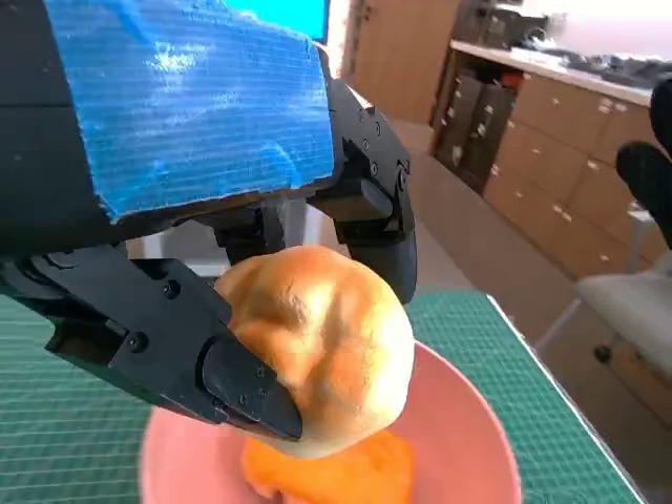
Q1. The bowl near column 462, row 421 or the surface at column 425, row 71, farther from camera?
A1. the surface at column 425, row 71

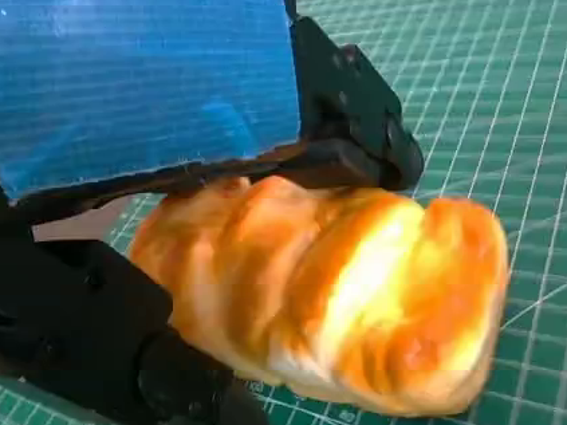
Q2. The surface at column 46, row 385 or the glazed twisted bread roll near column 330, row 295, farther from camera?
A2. the glazed twisted bread roll near column 330, row 295

